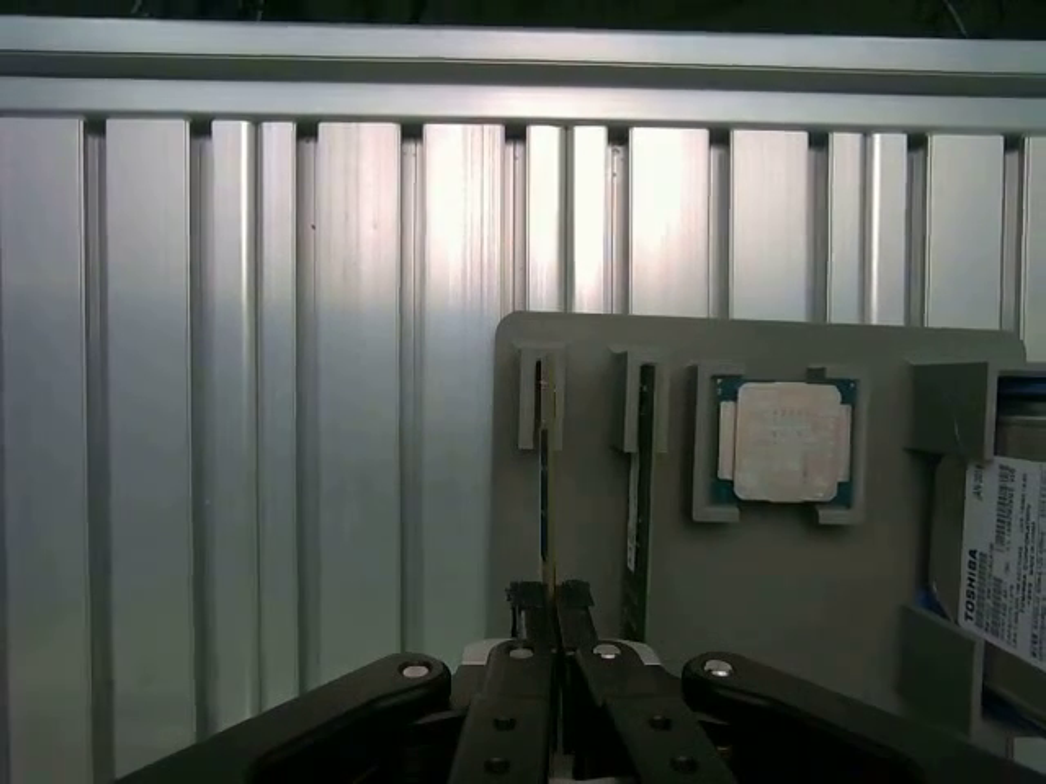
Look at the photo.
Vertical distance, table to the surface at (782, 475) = 2.1 centimetres
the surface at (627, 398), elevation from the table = 2.9 centimetres
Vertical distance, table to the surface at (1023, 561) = 5.8 centimetres
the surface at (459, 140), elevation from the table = 0.0 centimetres
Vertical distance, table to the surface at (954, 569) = 2.8 centimetres
